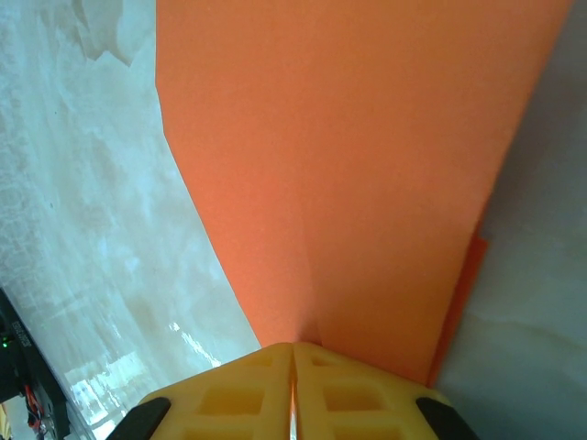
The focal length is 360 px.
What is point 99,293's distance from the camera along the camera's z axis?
0.186 metres

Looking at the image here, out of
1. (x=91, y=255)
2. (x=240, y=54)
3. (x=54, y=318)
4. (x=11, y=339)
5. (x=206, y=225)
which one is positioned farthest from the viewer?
(x=11, y=339)

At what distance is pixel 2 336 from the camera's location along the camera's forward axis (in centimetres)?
34.0

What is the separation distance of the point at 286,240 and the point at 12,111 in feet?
0.743

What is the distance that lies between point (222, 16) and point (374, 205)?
0.186 ft

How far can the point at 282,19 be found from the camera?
0.072 metres

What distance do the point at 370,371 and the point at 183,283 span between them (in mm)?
75

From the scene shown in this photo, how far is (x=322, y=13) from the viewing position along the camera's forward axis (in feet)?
0.217

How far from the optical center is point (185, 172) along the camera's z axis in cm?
10.6

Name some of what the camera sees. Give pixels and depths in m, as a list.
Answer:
- paper (348, 165): 0.070 m

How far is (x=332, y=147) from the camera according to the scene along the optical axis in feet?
0.235

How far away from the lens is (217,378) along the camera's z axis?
71 millimetres

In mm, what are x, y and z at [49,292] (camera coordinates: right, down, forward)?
(-174, 49, 255)

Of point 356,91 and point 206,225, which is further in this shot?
point 206,225

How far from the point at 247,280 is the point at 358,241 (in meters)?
0.039

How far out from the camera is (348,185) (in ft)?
0.233

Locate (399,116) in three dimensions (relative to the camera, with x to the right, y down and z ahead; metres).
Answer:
(0.018, -0.018, 0.062)

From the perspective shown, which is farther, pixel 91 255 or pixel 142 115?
pixel 91 255
